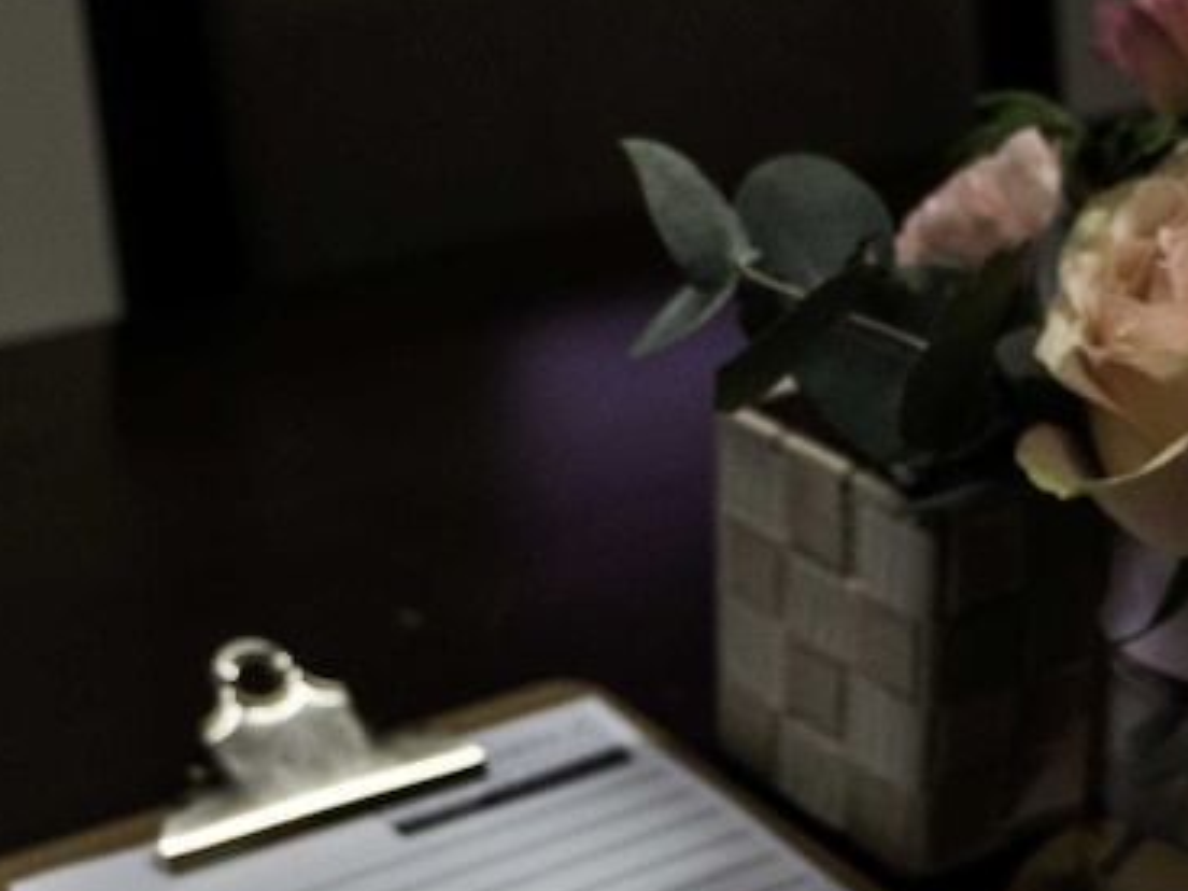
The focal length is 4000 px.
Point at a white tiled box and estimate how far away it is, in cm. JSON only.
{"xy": [902, 644], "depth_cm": 86.3}
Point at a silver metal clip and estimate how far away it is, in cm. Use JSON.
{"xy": [292, 757], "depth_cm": 92.0}
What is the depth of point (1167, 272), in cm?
75.3
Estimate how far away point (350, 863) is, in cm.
89.6
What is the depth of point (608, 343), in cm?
119.6
